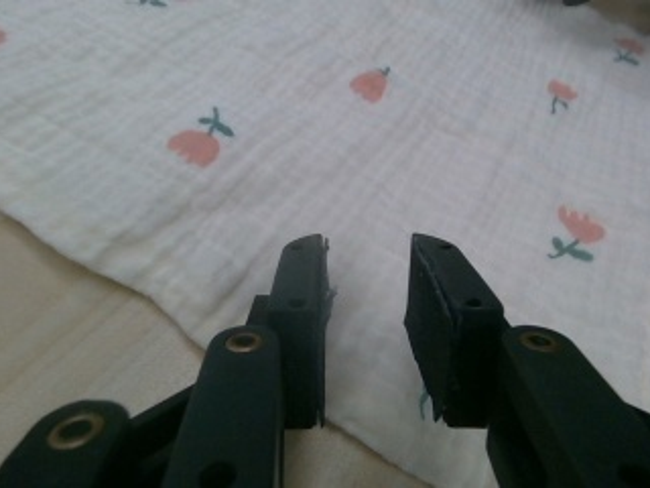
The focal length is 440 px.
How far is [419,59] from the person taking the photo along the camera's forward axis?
0.673 ft

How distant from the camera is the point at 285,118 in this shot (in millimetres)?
168

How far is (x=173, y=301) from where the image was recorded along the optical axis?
0.121m

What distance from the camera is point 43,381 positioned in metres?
0.105

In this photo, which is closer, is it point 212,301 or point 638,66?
point 212,301

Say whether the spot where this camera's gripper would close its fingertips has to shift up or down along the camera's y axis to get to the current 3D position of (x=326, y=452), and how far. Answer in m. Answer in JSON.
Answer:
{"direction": "down", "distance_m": 0.043}

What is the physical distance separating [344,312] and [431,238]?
0.134 ft

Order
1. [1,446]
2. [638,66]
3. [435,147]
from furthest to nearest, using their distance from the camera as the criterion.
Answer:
[638,66] > [435,147] > [1,446]

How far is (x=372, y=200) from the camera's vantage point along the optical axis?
153mm

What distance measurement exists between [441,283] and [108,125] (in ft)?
0.419

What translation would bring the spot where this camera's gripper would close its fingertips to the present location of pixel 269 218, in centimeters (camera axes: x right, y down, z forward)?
(-2.7, -1.6, 2.8)

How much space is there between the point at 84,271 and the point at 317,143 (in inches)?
3.49

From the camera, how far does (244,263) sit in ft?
0.430

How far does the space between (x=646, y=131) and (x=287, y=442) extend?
215 millimetres

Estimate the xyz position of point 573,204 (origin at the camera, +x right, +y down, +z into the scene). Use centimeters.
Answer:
(9.7, -1.5, 17.0)

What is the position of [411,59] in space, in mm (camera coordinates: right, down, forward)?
(40, -85, 204)

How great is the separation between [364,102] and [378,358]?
107 mm

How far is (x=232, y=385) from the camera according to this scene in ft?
0.198

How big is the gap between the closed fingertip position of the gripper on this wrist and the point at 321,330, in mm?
33

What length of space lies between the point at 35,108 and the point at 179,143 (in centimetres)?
5.0

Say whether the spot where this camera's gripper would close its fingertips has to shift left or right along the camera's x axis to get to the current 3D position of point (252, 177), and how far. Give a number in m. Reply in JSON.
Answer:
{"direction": "left", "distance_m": 0.034}

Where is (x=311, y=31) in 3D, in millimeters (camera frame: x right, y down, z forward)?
(-6, -98, 203)

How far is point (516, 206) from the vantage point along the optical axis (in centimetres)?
16.4

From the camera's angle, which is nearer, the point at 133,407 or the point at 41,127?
the point at 133,407

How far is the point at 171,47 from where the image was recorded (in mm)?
179

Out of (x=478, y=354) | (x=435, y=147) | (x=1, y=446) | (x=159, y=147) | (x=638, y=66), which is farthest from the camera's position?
(x=638, y=66)

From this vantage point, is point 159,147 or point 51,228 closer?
point 51,228
